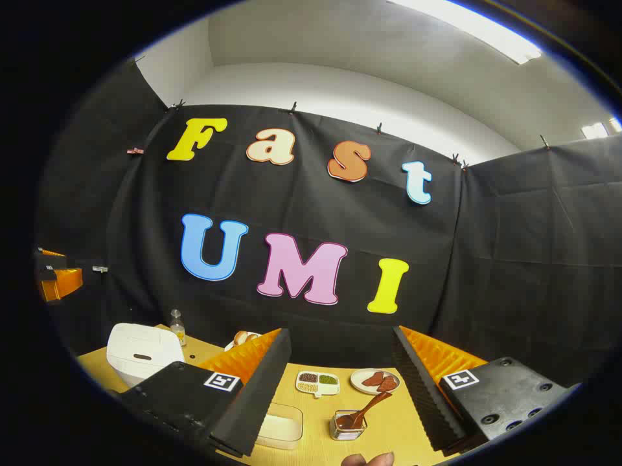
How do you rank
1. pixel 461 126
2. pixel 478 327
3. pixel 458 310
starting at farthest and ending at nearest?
pixel 461 126
pixel 458 310
pixel 478 327

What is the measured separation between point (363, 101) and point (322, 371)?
6.219 feet

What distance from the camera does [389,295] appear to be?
87.2 centimetres

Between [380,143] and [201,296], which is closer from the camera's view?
[201,296]

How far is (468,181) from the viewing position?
96.5 centimetres

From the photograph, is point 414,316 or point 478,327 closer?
point 478,327

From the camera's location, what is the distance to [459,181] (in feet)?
3.36

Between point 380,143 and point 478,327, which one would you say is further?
point 380,143

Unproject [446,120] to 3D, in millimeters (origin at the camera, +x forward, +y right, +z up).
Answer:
(1473, 1311, 1341)

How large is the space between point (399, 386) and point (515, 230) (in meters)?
0.92

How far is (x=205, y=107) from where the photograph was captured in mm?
887

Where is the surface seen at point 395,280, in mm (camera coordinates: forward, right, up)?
(887, 390, -254)

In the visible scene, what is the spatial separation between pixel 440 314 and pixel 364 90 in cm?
188.7

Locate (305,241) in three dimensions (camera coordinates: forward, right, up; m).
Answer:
(0.896, -0.024, -0.040)

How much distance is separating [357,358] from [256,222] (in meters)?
0.87

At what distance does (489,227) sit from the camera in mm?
754

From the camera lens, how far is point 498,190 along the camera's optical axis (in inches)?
28.96

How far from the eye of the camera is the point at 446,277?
0.90 m

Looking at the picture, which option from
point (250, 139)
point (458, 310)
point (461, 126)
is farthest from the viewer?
point (461, 126)

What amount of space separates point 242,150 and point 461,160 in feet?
4.55

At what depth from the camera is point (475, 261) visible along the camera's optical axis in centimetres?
78.3

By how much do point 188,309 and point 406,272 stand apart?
1.07 m

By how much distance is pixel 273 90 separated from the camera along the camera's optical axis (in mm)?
1042
